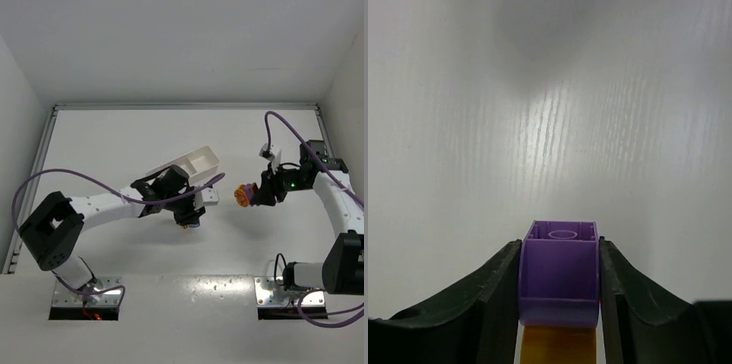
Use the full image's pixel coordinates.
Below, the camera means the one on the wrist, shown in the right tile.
Q1. Which is nearer to the fingertips of the gripper, the purple lego at (559,279) or the yellow lego at (557,357)?
A1. The purple lego.

